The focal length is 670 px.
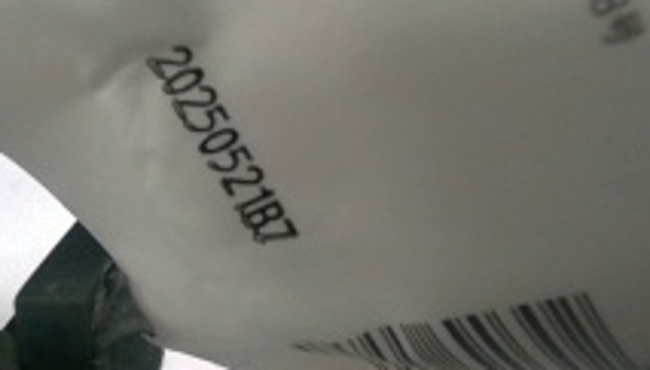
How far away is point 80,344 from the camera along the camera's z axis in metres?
0.072

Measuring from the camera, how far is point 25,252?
234mm

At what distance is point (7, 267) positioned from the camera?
9.02 inches

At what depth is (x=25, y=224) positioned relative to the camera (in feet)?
0.813
